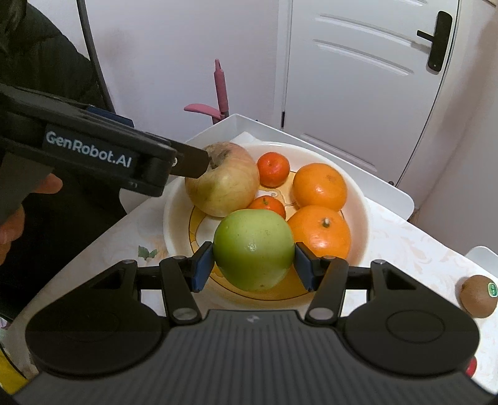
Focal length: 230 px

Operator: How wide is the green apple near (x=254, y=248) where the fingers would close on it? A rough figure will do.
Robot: Edge to edge, the green apple near (x=254, y=248) spans 5 centimetres.
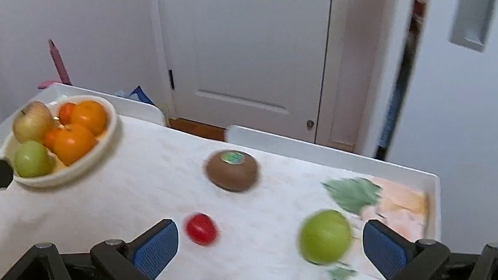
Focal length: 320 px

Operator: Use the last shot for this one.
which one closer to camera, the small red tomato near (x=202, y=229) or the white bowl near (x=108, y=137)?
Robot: Out of the small red tomato near (x=202, y=229) and the white bowl near (x=108, y=137), closest to the camera is the small red tomato.
